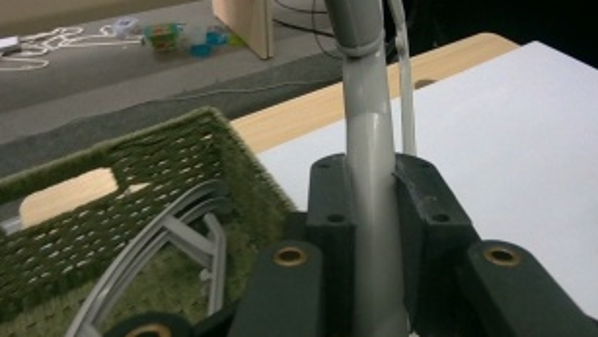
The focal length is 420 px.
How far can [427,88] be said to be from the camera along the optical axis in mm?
593

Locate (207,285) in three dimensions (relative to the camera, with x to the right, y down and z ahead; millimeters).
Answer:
(-76, 98, 365)

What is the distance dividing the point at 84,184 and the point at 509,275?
47.7cm

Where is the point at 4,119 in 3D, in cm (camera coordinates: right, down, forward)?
(-107.3, -18.0, 163.4)

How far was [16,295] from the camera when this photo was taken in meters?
0.359

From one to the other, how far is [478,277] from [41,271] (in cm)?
38.4

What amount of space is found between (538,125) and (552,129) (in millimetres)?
17

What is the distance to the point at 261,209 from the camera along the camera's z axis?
33.6cm

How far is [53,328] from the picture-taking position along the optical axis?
34.3 cm

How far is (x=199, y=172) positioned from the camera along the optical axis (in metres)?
0.385

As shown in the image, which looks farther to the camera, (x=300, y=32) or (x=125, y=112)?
(x=300, y=32)

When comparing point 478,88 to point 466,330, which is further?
point 478,88

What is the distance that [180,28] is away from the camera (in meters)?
2.063

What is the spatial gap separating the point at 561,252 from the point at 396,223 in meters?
0.385

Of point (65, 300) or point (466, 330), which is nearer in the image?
point (466, 330)

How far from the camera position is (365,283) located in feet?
0.292

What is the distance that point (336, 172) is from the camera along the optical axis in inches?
3.99
